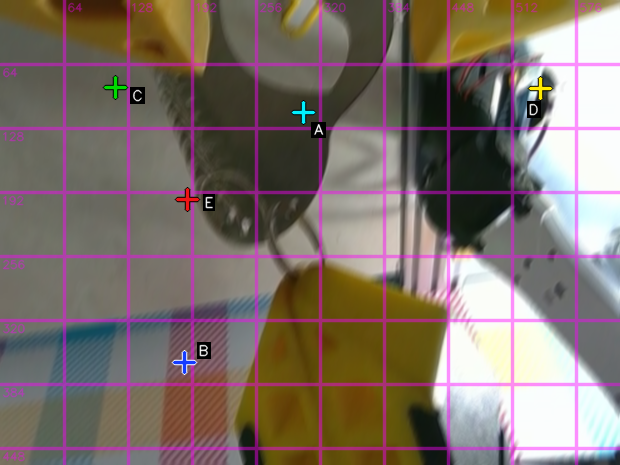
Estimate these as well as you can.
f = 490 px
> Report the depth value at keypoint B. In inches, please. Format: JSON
{"estimate_in": 27.8}
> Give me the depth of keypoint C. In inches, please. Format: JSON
{"estimate_in": 16.8}
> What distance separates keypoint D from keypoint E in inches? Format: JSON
{"estimate_in": 15.0}
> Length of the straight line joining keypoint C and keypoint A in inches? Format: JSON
{"estimate_in": 13.6}
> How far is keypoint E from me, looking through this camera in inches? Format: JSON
{"estimate_in": 21.2}
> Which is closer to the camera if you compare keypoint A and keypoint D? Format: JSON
{"estimate": "keypoint A"}
